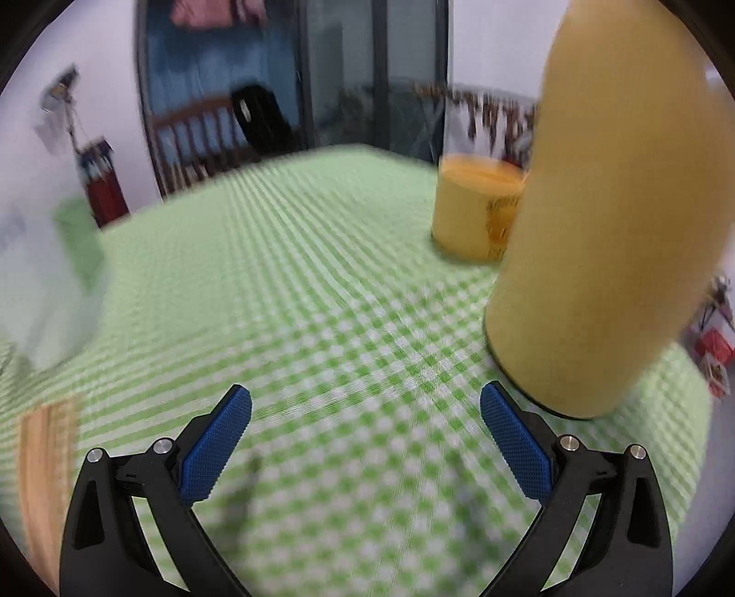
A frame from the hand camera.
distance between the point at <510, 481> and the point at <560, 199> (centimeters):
14
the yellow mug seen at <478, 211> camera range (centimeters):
22
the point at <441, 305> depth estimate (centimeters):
21
